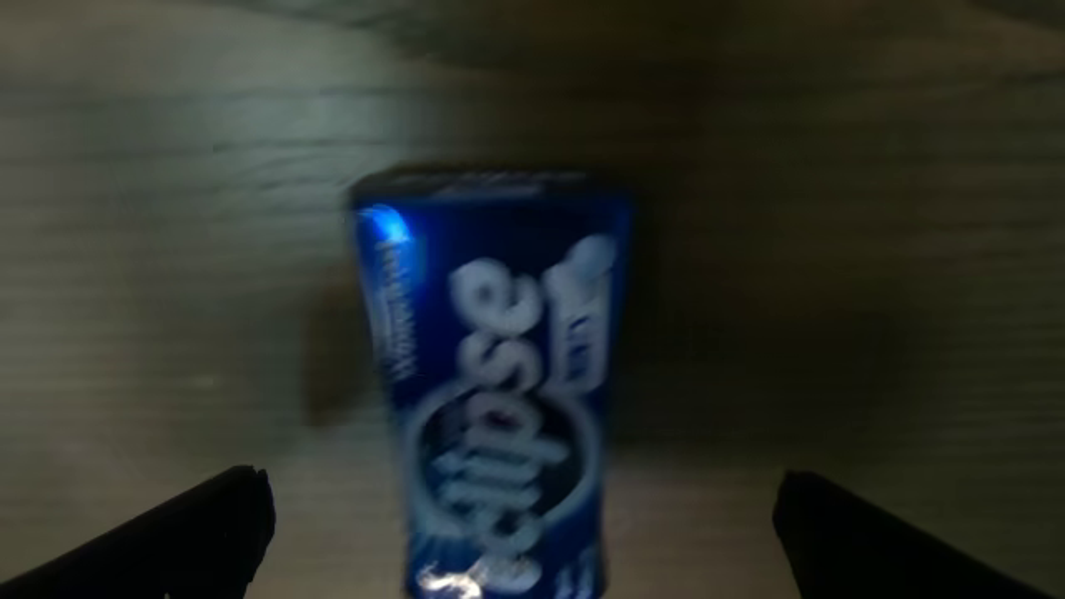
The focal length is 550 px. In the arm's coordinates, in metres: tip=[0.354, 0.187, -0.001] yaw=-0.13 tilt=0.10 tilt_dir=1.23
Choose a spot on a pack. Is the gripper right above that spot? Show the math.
Pack: pixel (496, 383)
Where the gripper would land: (531, 472)
Offset right in the picture ~ -0.005 m
Offset up in the picture ~ 0.026 m
Picture right, in the arm's axes = (cos(yaw), sin(yaw)) = (cos(-0.13), sin(-0.13)) = (0.992, -0.130)
Picture up, in the arm's axes = (-sin(yaw), cos(yaw)) = (0.130, 0.992)
Move = offset right * picture right + offset up * picture up = -0.005 * (0.992, -0.130) + 0.026 * (0.130, 0.992) = (-0.002, 0.026) m
New position = tip + move = (0.354, 0.187) + (-0.002, 0.026) = (0.352, 0.213) m
Length of the move = sqrt((-0.002)**2 + 0.026**2) = 0.026 m
Lined up (within 0.02 m)? 0.026 >= 0.02, so no
